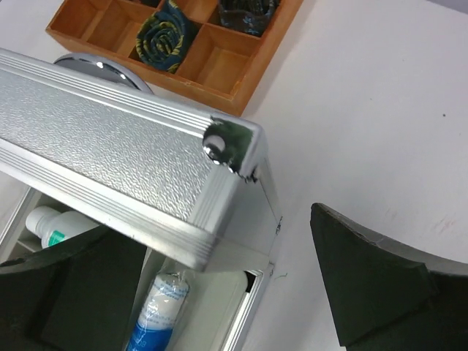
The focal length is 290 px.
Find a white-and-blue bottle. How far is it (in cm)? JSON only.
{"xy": [151, 333], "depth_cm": 24.8}
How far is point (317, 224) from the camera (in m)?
0.137
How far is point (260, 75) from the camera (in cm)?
38.4
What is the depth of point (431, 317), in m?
0.062
